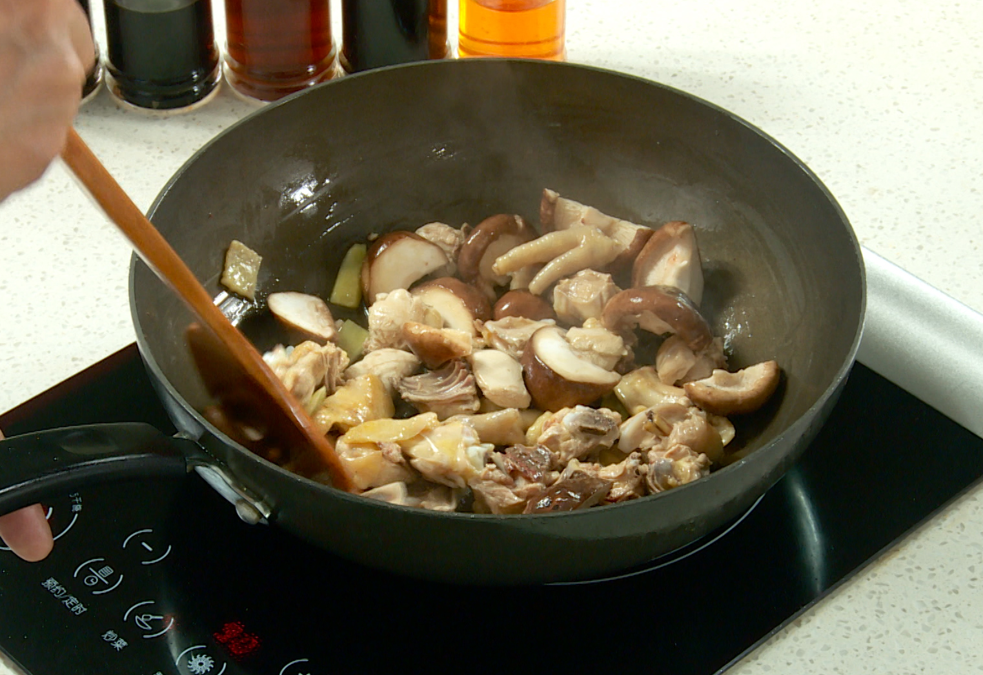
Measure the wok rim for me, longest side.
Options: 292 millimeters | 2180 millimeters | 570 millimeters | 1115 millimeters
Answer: 292 millimeters
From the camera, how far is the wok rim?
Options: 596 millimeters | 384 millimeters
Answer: 596 millimeters
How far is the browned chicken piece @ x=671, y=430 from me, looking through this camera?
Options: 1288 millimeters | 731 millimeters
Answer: 731 millimeters
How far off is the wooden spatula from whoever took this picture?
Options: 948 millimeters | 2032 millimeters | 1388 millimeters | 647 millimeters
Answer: 647 millimeters
